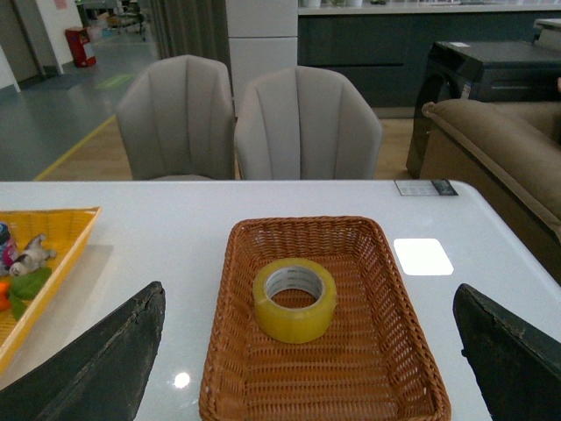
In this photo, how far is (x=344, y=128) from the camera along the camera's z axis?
1.103 meters

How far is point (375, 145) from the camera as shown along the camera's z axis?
41.52 inches

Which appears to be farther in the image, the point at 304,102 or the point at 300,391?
the point at 304,102

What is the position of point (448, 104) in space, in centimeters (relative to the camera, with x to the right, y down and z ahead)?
(72.4, -47.2, 149.3)

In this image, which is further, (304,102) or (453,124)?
(453,124)

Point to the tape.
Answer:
(295, 299)

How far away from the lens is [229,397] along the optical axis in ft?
1.232

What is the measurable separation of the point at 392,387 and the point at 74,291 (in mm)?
491

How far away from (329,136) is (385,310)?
76.1cm

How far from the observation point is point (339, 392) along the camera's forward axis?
40.2 cm

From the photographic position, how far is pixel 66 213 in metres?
0.635

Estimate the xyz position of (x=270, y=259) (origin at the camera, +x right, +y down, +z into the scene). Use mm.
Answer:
(-17, 76, 590)

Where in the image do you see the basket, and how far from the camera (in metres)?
(230, 333), 0.426 metres

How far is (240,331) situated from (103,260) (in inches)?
12.43

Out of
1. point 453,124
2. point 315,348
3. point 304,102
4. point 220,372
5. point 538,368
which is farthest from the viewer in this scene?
point 453,124

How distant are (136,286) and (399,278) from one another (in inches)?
16.07

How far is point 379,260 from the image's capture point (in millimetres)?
524

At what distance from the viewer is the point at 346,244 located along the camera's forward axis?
592mm

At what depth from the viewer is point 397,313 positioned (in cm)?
44.3
